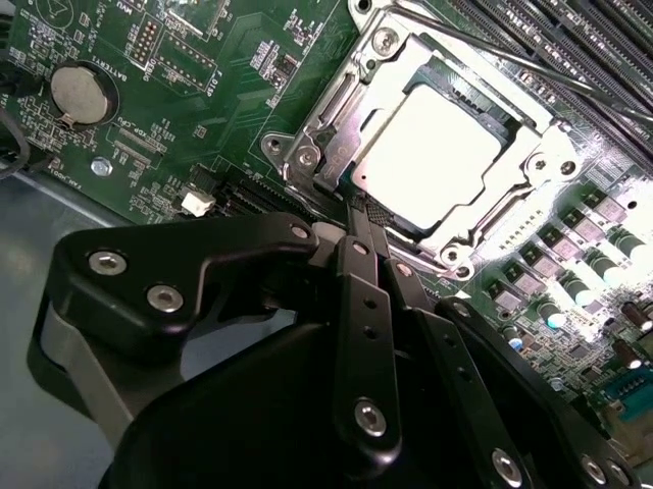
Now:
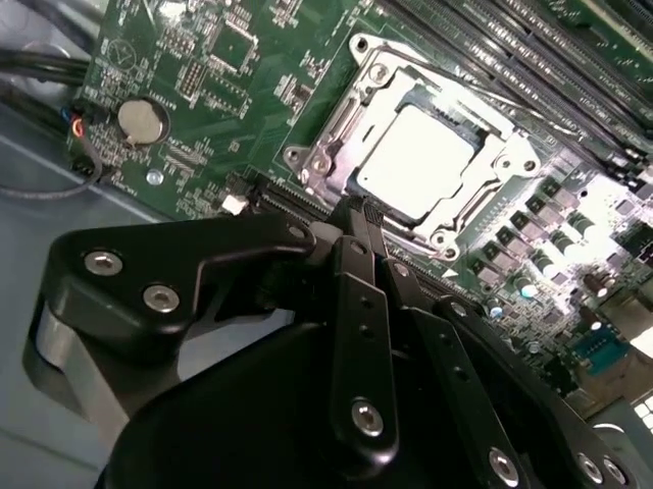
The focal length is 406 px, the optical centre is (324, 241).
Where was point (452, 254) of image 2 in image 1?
[465, 272]
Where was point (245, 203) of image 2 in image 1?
[210, 203]
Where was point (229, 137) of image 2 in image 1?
[193, 119]
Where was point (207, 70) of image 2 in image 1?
[165, 32]
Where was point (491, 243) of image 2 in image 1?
[513, 262]
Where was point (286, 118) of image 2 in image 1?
[265, 98]
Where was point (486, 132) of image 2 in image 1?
[517, 124]
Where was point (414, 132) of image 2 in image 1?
[427, 120]
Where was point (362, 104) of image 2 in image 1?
[362, 82]
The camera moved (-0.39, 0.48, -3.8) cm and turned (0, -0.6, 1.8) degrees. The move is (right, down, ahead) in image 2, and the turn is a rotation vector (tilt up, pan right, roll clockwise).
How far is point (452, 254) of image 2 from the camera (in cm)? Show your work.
In image 1: (465, 272)
Lens distortion: small
Corrected for the turn = (465, 272) rotated by (0, 0.6, -1.8) degrees = (471, 268)
Disparity in x = 471 - 452 = 19 px
Pixels from centre = 471 - 324 = 147 px
Depth = (focal length * move right - pixels from centre * move ahead) / disparity = (406 * (-0.39) - 147 * (-3.8)) / 19 = (-158.34 - (-558.6)) / 19 = 400.26 / 19 = 21.1 cm
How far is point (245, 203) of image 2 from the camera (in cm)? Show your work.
In image 1: (210, 203)
Lens distortion: small
Corrected for the turn = (210, 203) rotated by (0, 0.6, -1.8) degrees = (213, 207)
Disparity in x = 213 - 245 = -32 px
Pixels from centre = 213 - 324 = -111 px
Depth = (focal length * move right - pixels from centre * move ahead) / disparity = (406 * (-0.39) - (-111) * (-3.8)) / (-32) = (-158.34 - 421.8) / (-32) = -580.14 / (-32) = 18.1 cm
